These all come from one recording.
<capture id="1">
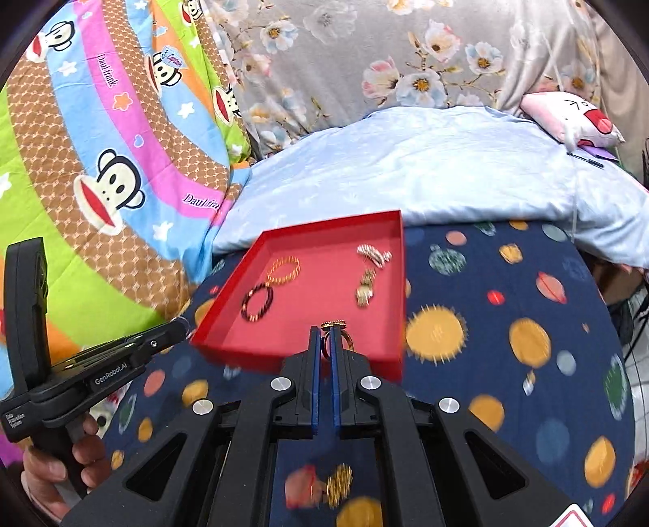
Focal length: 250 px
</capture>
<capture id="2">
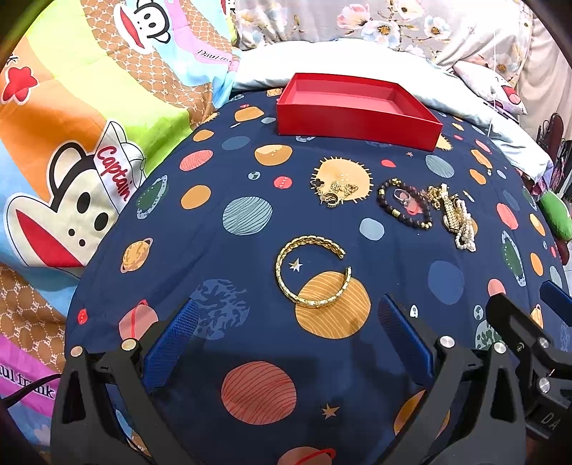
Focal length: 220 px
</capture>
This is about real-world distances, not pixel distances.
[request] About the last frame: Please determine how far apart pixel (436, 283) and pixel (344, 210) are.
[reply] Roughly 110 millimetres
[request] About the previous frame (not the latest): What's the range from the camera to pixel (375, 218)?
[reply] Roughly 367 millimetres
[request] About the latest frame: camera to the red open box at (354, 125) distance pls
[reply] Roughly 264 millimetres
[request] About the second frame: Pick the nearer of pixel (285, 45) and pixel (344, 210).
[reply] Pixel (344, 210)
